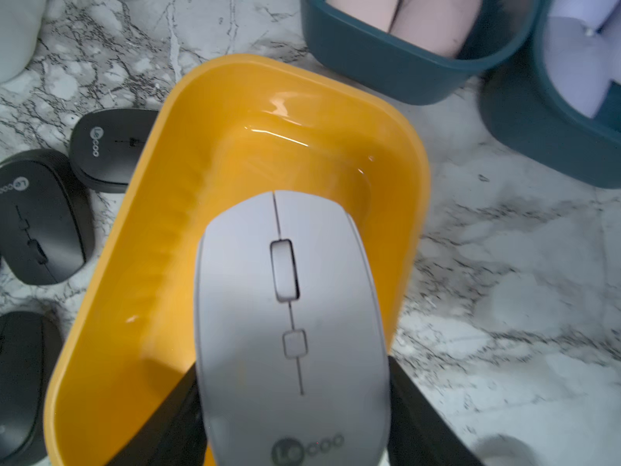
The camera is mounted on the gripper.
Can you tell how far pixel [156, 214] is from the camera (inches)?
6.5in
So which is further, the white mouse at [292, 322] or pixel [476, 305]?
pixel [476, 305]
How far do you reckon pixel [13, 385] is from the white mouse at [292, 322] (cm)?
22.1cm
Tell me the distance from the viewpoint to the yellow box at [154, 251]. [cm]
17.6cm
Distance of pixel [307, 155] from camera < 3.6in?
no
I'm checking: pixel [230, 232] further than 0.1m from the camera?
no
